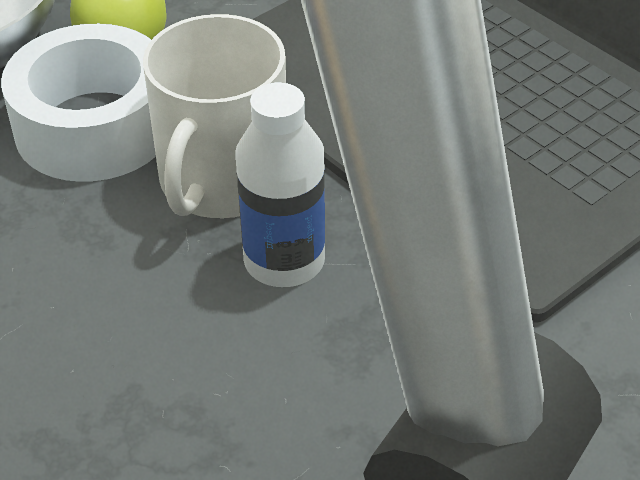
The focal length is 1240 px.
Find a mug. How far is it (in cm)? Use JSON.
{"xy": [206, 125], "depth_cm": 75.0}
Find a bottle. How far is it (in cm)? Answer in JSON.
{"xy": [281, 189], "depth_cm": 70.5}
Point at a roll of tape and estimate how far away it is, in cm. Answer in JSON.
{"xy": [69, 76], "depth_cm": 87.9}
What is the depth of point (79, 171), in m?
0.825
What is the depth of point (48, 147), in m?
0.815
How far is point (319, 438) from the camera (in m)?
0.688
